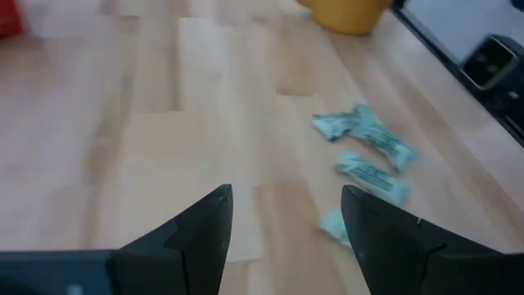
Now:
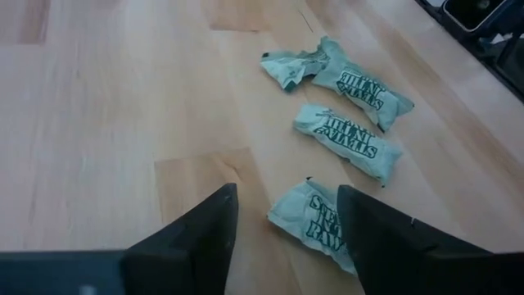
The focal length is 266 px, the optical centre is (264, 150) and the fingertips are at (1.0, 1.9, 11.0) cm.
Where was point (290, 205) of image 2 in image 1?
[333, 218]
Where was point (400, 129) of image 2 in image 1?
[413, 171]
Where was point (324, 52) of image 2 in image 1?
[358, 114]
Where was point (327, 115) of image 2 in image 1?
[358, 161]
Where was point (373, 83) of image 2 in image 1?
[391, 138]
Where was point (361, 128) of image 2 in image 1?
[381, 170]
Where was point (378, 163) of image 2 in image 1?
[393, 194]
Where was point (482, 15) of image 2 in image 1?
[492, 76]
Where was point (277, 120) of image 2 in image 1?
[325, 163]
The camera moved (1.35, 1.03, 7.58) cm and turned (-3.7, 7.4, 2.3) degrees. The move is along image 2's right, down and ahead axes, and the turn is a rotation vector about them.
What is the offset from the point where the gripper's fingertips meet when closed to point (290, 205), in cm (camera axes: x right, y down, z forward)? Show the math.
Match in image 1: (333, 218)
Lens distortion: small
Without the rotation = (333, 218) rotated by (3.7, -7.4, -2.3) degrees = (299, 196)
Shift in x = 299 − 290 = 9 px, too small to triangulate
Depth by eye ≈ 10.8 cm
Right of the camera = (x − centre x) × depth ÷ focal length = (290 − 264) × 10.8 ÷ 266 = 1.1 cm
Down from the camera = (y − centre y) × depth ÷ focal length = (205 − 150) × 10.8 ÷ 266 = 2.2 cm
From the fingertips = (right, down, depth) − fingertips = (1.1, 2.2, 10.8) − (1.0, 1.9, 11.0) = (0.1, 0.3, -0.2) cm
Would closing now pinch that exact spot? yes
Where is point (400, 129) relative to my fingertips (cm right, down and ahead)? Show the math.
Match in image 1: (413, 171)
Lens distortion: small
Without the rotation = (413, 171) rotated by (3.7, -7.4, -2.3) degrees = (371, 148)
Shift in x = 371 − 400 = -29 px
Pixels from centre = 371 − 264 = 107 px
Depth = (focal length × move right − pixels from centre × move ahead) ÷ shift = (266 × 1.35 − 107 × 7.58) ÷ (-29) = (359.1 − 811.06) ÷ (-29) = -451.96 ÷ (-29) = 15.6 cm
Right of the camera = (x − centre x) × depth ÷ focal length = (400 − 264) × 15.6 ÷ 266 = 8.0 cm
Down from the camera = (y − centre y) × depth ÷ focal length = (129 − 150) × 15.6 ÷ 266 = -1.2 cm
From the fingertips = (right, down, depth) − fingertips = (8.0, -1.2, 15.6) − (1.0, 1.9, 11.0) = (7.0, -3.1, 4.6) cm
Would closing now pinch that exact spot? no
